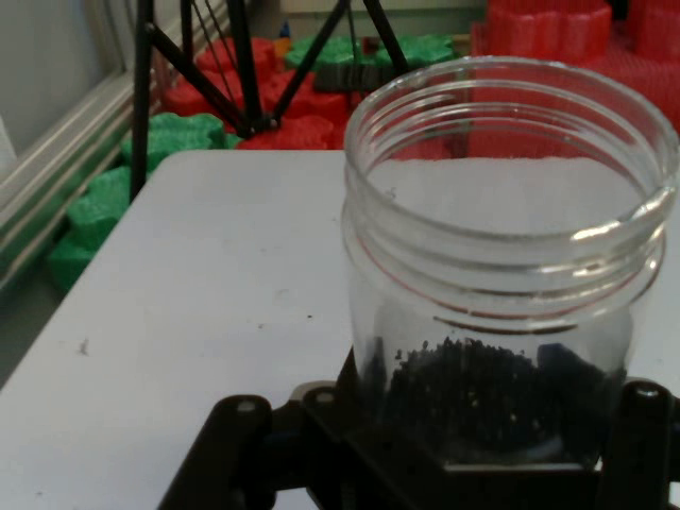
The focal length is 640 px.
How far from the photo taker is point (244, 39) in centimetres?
77.2

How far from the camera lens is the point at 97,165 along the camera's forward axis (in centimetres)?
81.7

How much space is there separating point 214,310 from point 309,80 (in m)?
0.583

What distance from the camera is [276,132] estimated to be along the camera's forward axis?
2.770 feet

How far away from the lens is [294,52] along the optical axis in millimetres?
1092

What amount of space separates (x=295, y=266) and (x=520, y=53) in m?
0.341

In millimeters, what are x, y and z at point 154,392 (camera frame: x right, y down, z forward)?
(-122, 91, 425)

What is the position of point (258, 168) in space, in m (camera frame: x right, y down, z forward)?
(-0.085, -0.091, 0.669)

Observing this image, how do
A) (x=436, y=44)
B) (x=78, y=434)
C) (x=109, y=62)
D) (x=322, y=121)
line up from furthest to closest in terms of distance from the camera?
1. (x=436, y=44)
2. (x=109, y=62)
3. (x=322, y=121)
4. (x=78, y=434)

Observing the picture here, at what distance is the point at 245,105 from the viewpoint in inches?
32.69

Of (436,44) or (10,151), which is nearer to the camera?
(10,151)

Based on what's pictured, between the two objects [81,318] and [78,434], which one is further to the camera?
[81,318]

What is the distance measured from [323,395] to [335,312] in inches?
13.27

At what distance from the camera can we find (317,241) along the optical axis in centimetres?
55.5

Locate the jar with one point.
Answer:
(499, 267)

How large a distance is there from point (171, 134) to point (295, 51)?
33.3 cm

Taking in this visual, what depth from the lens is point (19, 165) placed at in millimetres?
733

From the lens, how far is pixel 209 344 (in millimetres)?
458
